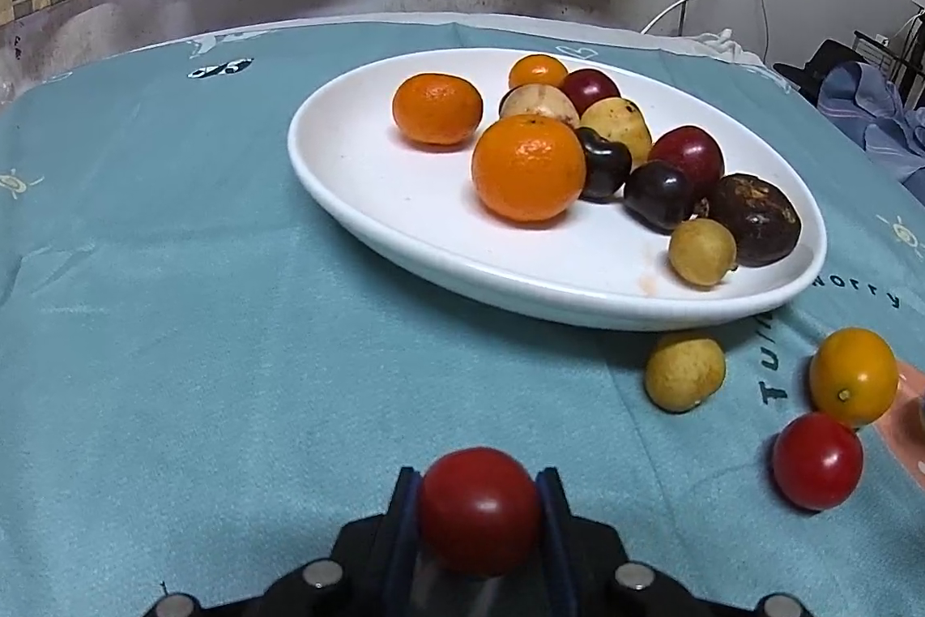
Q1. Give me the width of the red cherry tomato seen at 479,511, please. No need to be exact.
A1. 1 inch

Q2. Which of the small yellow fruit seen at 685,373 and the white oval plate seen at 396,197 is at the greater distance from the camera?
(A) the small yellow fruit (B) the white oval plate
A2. (B)

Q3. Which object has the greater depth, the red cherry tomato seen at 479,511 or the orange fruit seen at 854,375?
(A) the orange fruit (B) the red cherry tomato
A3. (A)

